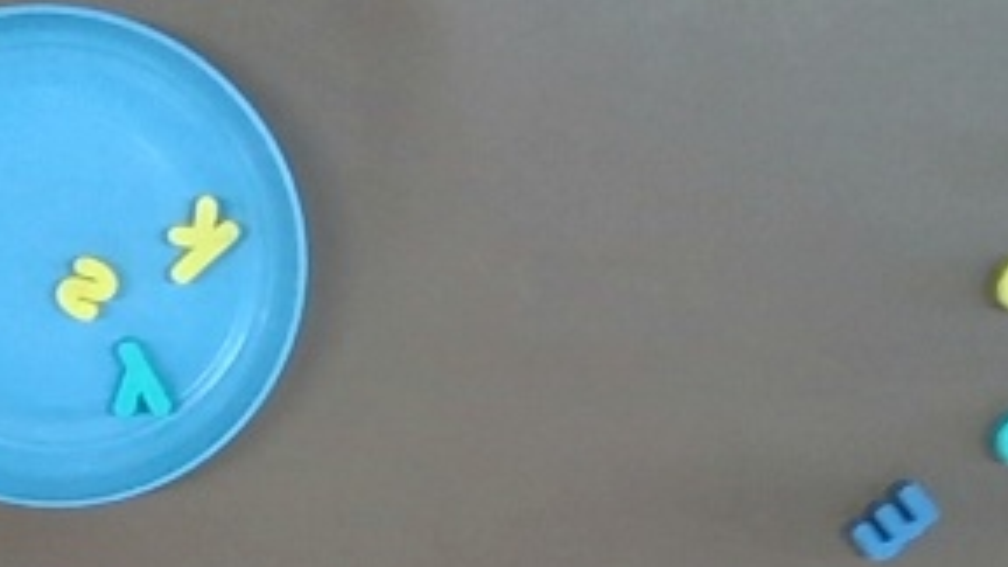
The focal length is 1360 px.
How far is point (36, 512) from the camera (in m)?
0.581
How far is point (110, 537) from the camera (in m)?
0.587
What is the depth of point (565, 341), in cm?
58.6
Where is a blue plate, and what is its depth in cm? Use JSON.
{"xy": [33, 141], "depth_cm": 53.5}
